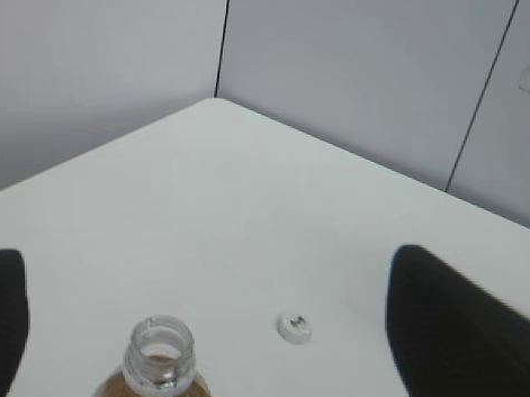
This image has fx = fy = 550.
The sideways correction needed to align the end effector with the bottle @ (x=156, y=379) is 18 millimetres to the left.
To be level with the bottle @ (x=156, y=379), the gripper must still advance 69 millimetres.
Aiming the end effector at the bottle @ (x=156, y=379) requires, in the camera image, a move down.
